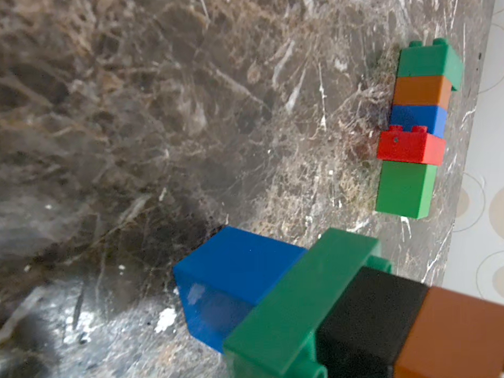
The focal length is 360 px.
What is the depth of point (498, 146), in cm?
60.0
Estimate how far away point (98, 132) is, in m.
0.101
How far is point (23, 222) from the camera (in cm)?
9.1
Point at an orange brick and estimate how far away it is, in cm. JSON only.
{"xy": [449, 366], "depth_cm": 8.0}
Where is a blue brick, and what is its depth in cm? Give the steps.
Position in the image: (238, 266)
Opposite edges: (186, 322), (259, 235)
Size in pixels = √((259 - 186)² + (322 - 235)²) = 114 px
Physical size ≈ 4.2 cm
Depth = focal length × physical size / size in pixels = 360 × 4.2 / 114 = 13.3 cm
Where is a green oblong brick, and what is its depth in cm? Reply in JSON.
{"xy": [277, 375], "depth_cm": 8.7}
